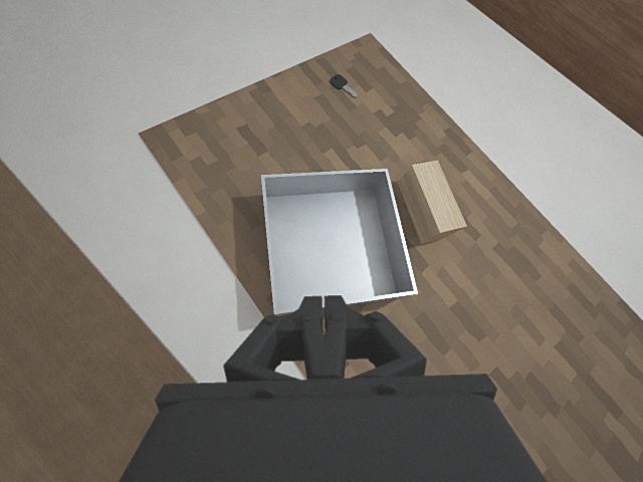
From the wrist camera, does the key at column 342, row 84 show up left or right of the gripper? Right.
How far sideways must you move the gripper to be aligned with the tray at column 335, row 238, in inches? 0.7 inches right.
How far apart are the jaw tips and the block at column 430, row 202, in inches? About 9.2 inches.
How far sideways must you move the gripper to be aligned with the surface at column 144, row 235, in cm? 19.2 centimetres left.
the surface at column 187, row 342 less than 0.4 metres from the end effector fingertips Yes.
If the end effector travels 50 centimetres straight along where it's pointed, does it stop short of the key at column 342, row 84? No.
